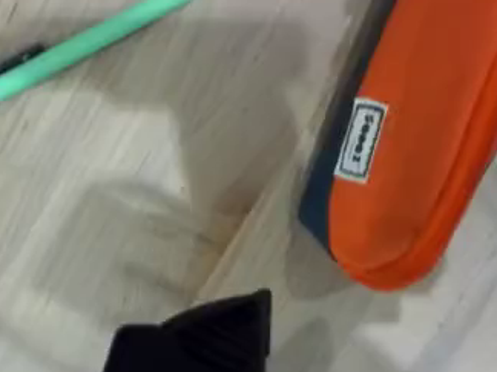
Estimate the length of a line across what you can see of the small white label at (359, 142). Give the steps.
True span ≈ 3.7 cm
Opposite edges: (349, 179), (371, 101)
Span in the image = √((371 - 349)² + (179 - 101)²) = 81 px
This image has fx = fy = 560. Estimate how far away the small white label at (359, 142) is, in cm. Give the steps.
Distance from the camera = focal length · true span / span in the image = 560 · 3.7 / 81 = 25.6 cm
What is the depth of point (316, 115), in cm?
29.7
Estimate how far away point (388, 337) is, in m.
0.34
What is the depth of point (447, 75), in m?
0.22
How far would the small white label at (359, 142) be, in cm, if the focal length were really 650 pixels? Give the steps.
Distance from the camera = focal length · true span / span in the image = 650 · 3.7 / 81 = 29.7 cm
